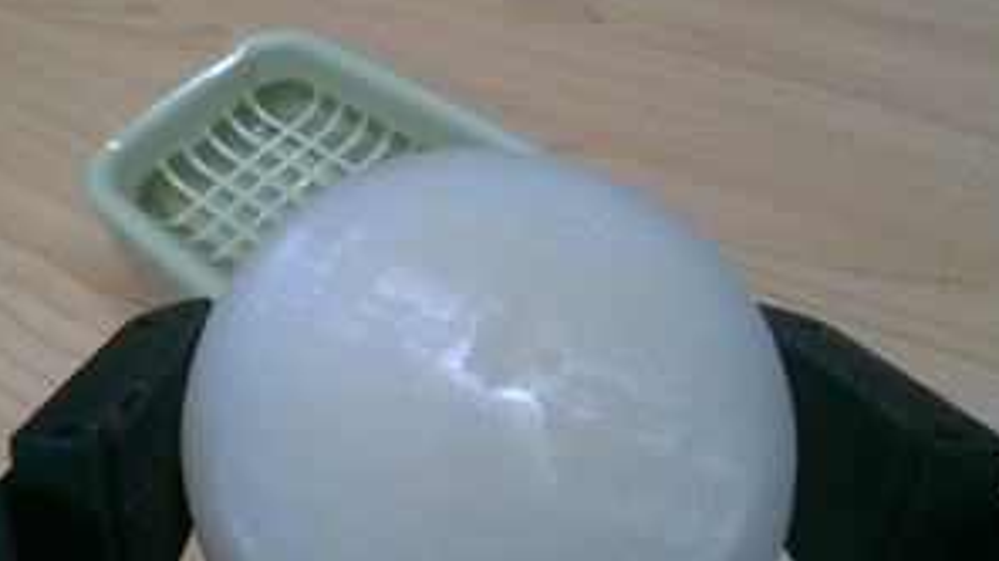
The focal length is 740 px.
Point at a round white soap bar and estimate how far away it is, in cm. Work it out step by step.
Position in the image: (491, 430)
Endpoints: (187, 437), (791, 437)
Size in the image = 791 - 187 = 604 px
Real size: about 6.1 cm
Distance = focal length * real size / size in the image = 740 * 6.1 / 604 = 7.5 cm
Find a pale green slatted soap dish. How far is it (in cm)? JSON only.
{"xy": [295, 109], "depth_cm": 22.8}
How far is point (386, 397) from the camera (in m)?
0.071
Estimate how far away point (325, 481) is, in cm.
6.9
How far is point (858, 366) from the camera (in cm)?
7.8
